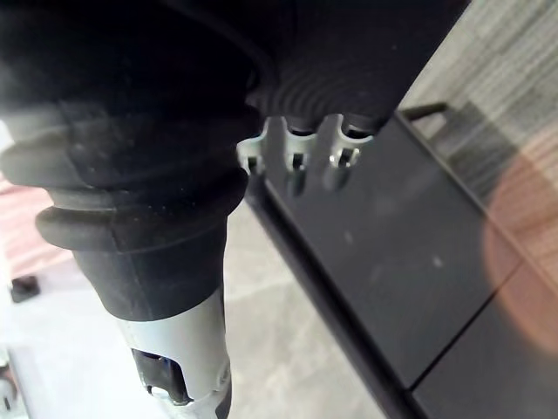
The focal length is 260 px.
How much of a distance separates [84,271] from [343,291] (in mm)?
292

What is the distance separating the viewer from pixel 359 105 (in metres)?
0.093

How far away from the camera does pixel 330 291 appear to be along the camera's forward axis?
0.308 metres

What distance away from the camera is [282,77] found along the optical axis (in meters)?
0.075

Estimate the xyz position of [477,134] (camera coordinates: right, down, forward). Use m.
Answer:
(0.441, -0.184, 0.571)

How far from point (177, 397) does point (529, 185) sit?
725 millimetres

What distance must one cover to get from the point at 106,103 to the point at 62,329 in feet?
2.547

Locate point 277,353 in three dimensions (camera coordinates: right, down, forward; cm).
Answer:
(0.4, 13.4, 26.4)

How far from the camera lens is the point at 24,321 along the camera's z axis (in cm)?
59.2

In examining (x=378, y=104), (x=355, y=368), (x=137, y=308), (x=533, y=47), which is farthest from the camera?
(x=533, y=47)

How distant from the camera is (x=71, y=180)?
4.6 cm

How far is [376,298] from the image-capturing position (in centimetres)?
32.2

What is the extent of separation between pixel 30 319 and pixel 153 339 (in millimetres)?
775

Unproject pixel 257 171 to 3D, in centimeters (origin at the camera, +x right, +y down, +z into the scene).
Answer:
(-1.0, -3.1, 17.0)

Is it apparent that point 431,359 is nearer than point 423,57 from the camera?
No

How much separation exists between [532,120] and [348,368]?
573 millimetres

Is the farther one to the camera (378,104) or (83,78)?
(378,104)

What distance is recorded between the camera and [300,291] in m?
0.298

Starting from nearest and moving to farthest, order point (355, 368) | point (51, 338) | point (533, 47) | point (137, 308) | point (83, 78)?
1. point (83, 78)
2. point (137, 308)
3. point (355, 368)
4. point (533, 47)
5. point (51, 338)

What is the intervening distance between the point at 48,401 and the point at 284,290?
0.631 metres

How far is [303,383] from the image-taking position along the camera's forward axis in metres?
0.259

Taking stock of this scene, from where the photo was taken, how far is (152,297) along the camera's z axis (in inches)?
2.39

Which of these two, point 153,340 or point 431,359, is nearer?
point 153,340
